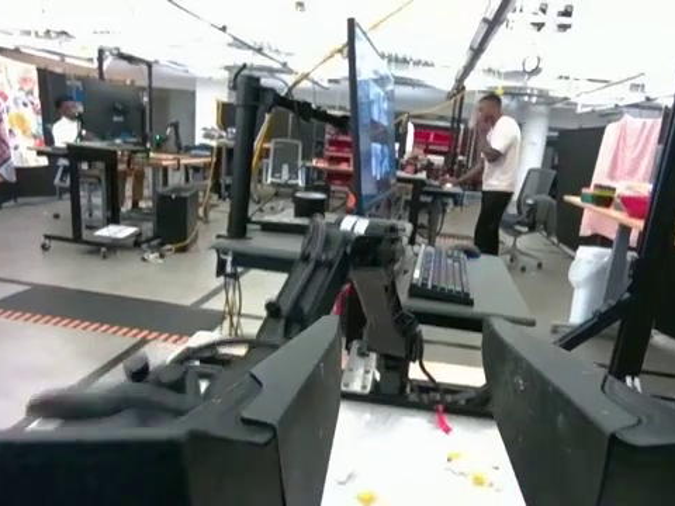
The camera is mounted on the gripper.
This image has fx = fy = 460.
What depth does the camera see the point at (625,312) at?
643 millimeters
From this vantage point, how far off is the point at (442,463)?
608 millimeters
Please determine whether the point at (592,471) is closer to the camera than the point at (312,24).
yep
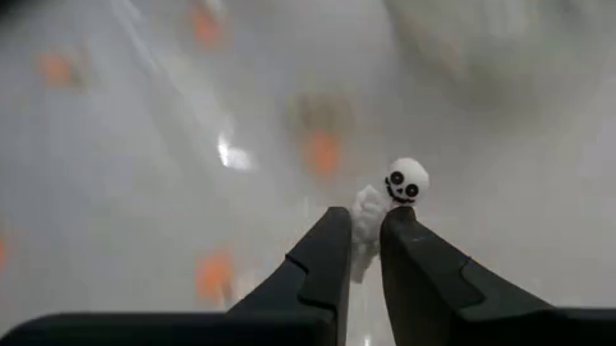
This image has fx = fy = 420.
What depth does the camera see the point at (162,301) at?
293 millimeters
From this vantage point, how far off is the point at (87,244)?
332 millimeters
Please determine whether the point at (303,91) is closer to the camera than the point at (614,263).
nope
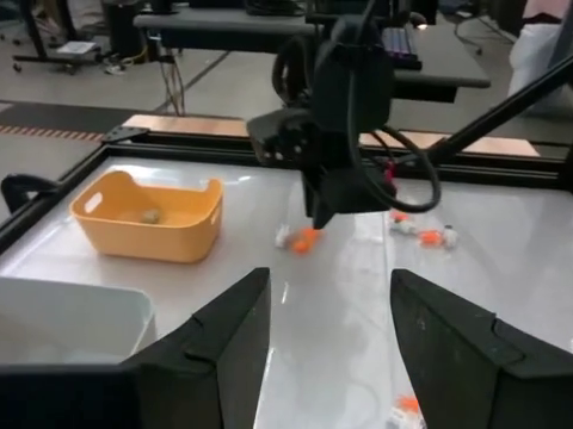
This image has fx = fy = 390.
What depth does the camera see the point at (370,305) at?
380 millimeters
From this vantage point, how far off is the point at (6,329)?
328 millimeters
Please determine whether the point at (319,236) is closer to the camera than the point at (321,150).
nope
